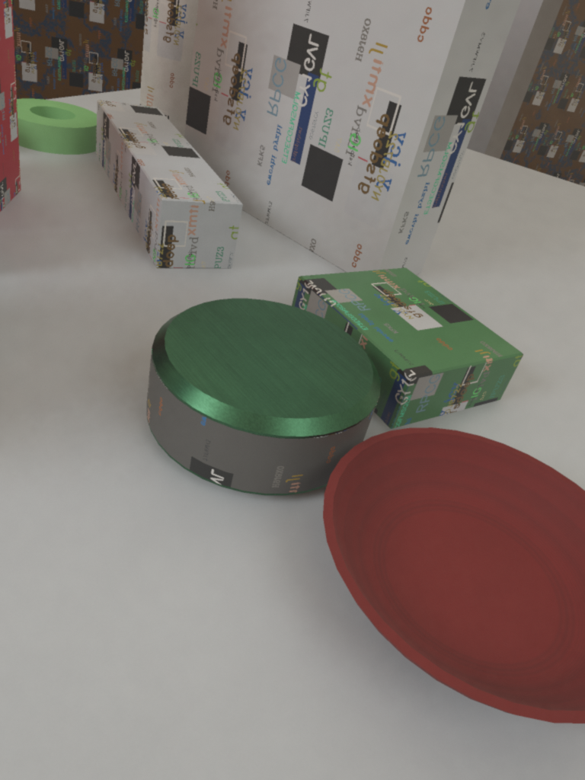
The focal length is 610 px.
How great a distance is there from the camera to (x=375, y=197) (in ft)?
1.142

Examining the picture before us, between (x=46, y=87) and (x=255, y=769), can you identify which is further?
(x=46, y=87)

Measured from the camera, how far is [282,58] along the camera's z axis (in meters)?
0.365

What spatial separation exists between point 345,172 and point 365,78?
0.050 metres

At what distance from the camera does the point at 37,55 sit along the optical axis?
7.117ft

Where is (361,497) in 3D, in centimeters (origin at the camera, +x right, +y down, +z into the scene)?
(2.3, 3.6, 20.4)

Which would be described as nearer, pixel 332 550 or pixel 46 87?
pixel 332 550

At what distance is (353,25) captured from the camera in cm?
32.6

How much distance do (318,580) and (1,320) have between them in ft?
0.581

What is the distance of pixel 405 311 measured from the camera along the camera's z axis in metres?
0.288

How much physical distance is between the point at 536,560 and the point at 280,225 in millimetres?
275

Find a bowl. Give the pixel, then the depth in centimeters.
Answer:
(468, 564), 20.1 centimeters

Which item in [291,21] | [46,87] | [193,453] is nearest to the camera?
[193,453]

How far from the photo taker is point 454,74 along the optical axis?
30.8 cm

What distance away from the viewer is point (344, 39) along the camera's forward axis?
1.089 feet

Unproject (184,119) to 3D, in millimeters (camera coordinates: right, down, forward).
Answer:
(-84, -212, 477)

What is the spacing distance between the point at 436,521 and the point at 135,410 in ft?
0.390

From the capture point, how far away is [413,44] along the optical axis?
306 millimetres
